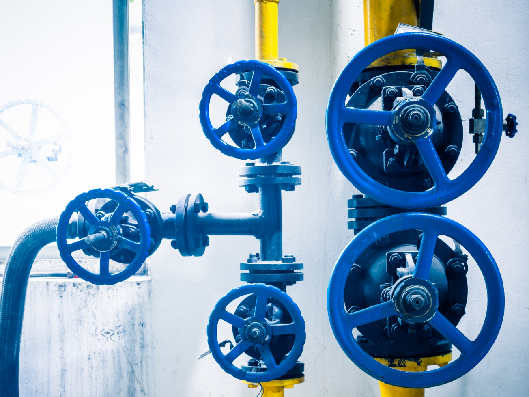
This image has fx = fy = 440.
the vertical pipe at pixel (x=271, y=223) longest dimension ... 20.0cm.
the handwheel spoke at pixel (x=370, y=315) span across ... 3.1cm.
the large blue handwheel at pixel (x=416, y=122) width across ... 35.4cm.
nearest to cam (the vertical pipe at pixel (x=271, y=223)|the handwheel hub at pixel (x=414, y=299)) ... The handwheel hub.
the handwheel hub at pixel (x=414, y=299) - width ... 9.8cm.
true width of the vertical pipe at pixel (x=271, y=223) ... 5.6cm.
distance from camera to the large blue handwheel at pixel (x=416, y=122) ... 85.8cm.
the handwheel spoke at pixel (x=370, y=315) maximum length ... 9.9cm.
